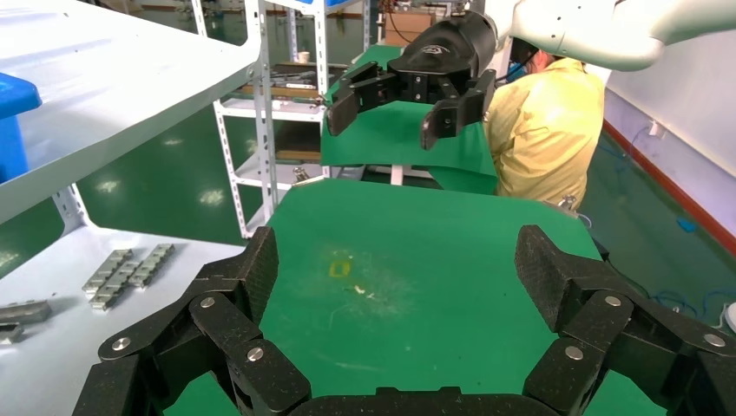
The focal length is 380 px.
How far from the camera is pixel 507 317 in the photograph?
0.529 meters

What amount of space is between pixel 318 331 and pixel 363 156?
99.2cm

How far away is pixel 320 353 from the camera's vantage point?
18.22 inches

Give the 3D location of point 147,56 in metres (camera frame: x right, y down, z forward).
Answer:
(-0.306, -0.216, 0.517)

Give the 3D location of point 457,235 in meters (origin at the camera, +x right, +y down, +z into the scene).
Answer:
(0.160, 0.041, 0.681)

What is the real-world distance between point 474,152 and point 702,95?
2.219m

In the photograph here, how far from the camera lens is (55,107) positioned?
0.380 m

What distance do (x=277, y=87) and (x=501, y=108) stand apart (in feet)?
3.181

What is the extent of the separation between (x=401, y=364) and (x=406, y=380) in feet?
0.069

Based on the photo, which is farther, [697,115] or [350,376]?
[697,115]

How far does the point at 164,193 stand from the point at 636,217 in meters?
2.975

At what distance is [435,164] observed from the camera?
1.390 meters

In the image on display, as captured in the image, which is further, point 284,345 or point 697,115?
point 697,115

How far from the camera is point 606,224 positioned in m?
2.391

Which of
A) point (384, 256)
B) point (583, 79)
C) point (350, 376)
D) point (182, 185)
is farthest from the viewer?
point (182, 185)

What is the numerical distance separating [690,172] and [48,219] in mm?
3937

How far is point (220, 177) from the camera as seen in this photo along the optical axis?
242.9cm

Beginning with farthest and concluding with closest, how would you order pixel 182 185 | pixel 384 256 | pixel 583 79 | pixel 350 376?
pixel 182 185, pixel 583 79, pixel 384 256, pixel 350 376

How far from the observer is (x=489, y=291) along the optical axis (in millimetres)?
570

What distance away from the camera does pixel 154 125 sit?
363 millimetres

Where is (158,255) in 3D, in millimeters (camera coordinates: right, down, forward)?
(-408, 83, 728)

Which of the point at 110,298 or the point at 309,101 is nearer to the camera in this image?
the point at 110,298

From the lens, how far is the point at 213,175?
2451mm
